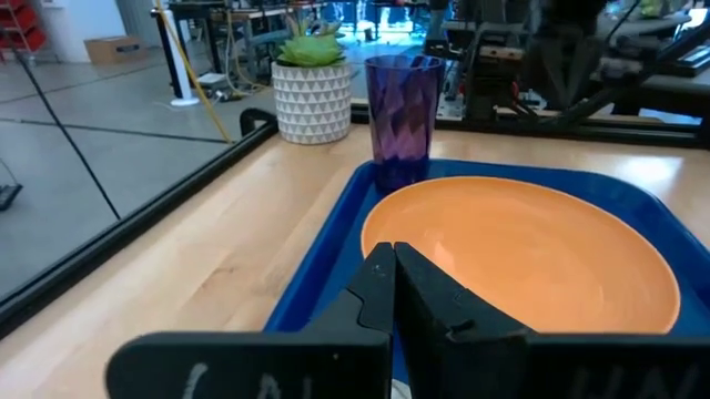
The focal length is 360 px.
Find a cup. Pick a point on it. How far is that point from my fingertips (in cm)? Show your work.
Where the fingertips would meet: at (391, 266), depth ≈ 11.0 cm
Cup: at (405, 78), depth ≈ 38.6 cm
Ahead = object depth − fingertip depth = 38.6 − 11.0 = 27.6 cm
Right of the fingertips ≈ 4.1 cm
Down from the fingertips ≈ -15.5 cm
Total distance = √(ahead² + right² + down²) = √(27.6² + 4.1² + (-15.5)²) = 31.9 cm
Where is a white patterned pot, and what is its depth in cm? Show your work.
Position in the image: (312, 89)
Opposite edges: (311, 68), (311, 143)
Size in the image = 143 − 68 = 75 px
Physical size ≈ 12.4 cm
Depth = focal length × physical size ÷ size in the image = 360 × 12.4 ÷ 75 = 59.5 cm
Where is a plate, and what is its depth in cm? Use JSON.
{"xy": [548, 256], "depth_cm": 34.0}
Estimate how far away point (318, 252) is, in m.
0.339
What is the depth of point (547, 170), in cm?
47.6
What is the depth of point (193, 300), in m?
0.321
